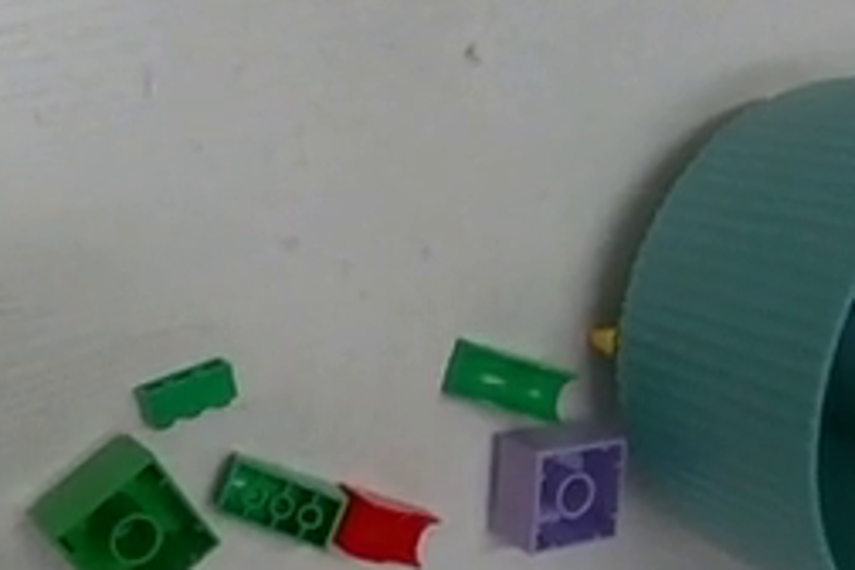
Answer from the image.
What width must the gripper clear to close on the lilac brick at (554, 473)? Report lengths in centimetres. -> approximately 3.8 cm
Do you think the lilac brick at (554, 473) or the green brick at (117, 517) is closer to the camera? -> the green brick
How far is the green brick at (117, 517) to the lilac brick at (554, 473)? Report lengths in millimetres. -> approximately 134 mm
